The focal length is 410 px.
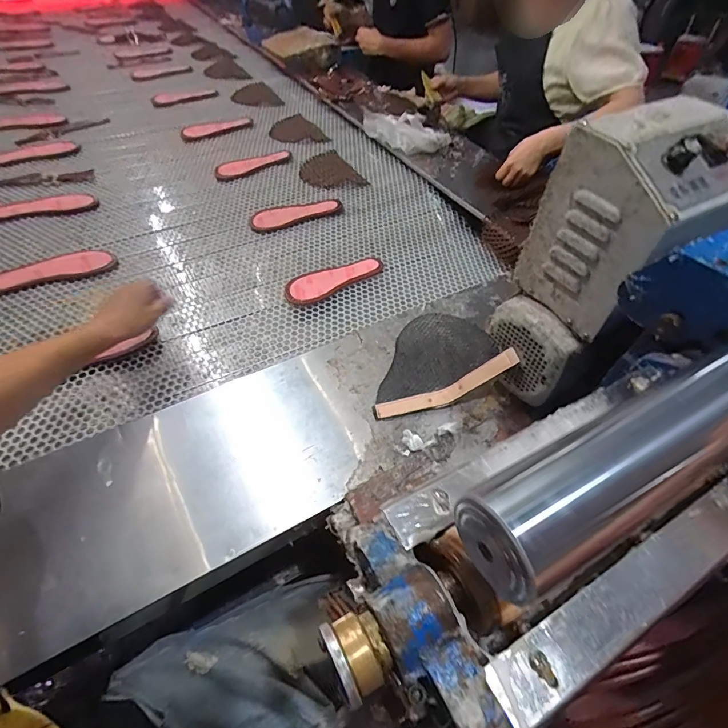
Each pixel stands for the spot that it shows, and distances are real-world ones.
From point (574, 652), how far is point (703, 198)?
42.0 centimetres

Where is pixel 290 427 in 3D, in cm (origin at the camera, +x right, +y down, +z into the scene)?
(-10.9, 9.4, 61.0)

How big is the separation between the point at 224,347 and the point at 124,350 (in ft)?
0.54

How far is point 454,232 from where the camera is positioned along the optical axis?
1.01 meters

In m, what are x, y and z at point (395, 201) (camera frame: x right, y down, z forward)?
(0.082, -0.421, 1.067)

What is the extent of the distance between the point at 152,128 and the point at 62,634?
4.973 feet

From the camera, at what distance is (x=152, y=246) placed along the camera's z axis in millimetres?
921

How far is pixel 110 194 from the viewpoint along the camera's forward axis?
1025 millimetres

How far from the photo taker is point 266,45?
4.923 ft

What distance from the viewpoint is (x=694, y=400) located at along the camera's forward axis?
23.5cm

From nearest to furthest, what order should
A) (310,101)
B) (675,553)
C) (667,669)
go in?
1. (675,553)
2. (667,669)
3. (310,101)

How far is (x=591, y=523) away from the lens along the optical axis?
0.652ft

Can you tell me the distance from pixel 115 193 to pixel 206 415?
0.77m

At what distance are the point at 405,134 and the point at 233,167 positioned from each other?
1.528 ft

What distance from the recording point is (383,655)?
0.683 ft

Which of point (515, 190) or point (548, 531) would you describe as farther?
point (515, 190)

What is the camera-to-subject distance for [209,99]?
4.547 feet

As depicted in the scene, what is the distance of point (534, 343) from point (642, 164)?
225mm

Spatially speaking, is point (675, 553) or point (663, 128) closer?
point (675, 553)

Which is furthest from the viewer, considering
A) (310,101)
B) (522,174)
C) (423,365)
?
(310,101)

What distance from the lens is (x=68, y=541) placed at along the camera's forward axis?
48.7 centimetres

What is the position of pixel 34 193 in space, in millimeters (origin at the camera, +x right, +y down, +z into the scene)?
(-824, -426, 1031)

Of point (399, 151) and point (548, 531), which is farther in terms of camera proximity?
point (399, 151)
